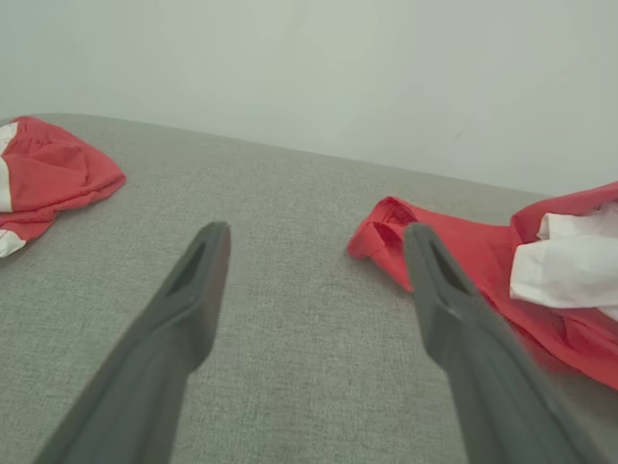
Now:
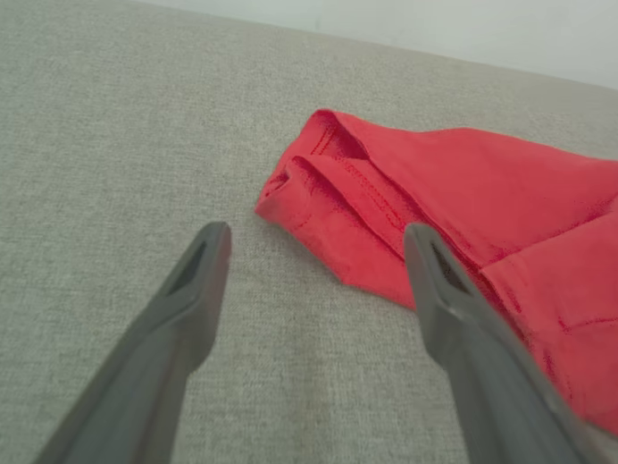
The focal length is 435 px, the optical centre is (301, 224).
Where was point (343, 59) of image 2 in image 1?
[396, 177]
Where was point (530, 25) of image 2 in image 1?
[544, 162]
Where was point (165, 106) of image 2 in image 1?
[282, 197]
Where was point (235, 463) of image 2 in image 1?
[341, 382]
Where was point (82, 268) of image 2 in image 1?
[243, 275]
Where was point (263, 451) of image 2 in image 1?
[359, 378]
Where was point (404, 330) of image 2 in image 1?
hidden
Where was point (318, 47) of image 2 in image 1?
[377, 170]
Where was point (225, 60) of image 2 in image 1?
[315, 174]
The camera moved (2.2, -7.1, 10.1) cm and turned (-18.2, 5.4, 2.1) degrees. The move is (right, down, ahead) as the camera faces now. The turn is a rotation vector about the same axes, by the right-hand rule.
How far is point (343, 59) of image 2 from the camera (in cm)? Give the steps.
In image 1: (396, 177)
Lens distortion: small
Corrected for the turn = (396, 177) rotated by (18.2, -5.4, -2.1) degrees = (356, 26)
Shift in y = 26 - 59 = -33 px
Pixels from centre = 26 - 224 = -198 px
Depth = (focal length * move down - pixels from centre * move ahead) / shift = (435 * (-7.1) - (-198) * 10.1) / (-33) = (-3088.5 - (-1999.8)) / (-33) = -1088.7 / (-33) = 33.0 cm
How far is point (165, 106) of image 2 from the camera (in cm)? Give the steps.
In image 1: (282, 197)
Lens distortion: small
Corrected for the turn = (282, 197) rotated by (18.2, -5.4, -2.1) degrees = (234, 51)
Shift in x = 234 - 165 = 69 px
Pixels from centre = 234 - 301 = -67 px
Depth = (focal length * move right - pixels from centre * move ahead) / shift = (435 * 2.2 - (-67) * 10.1) / 69 = (957 - (-676.7)) / 69 = 1633.7 / 69 = 23.7 cm
